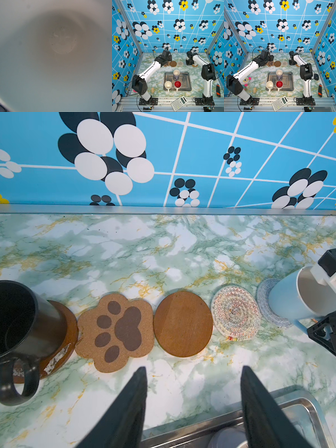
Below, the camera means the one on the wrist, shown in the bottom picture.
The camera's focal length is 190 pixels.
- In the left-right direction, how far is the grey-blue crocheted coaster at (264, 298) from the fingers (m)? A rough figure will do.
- 0.16 m right
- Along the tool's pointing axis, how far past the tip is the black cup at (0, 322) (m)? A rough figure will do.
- 0.13 m
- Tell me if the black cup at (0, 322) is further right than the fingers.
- no
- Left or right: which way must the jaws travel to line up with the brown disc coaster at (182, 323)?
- left
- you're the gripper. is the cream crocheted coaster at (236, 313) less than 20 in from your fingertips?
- yes
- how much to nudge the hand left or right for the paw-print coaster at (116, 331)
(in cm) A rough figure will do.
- 12 cm left
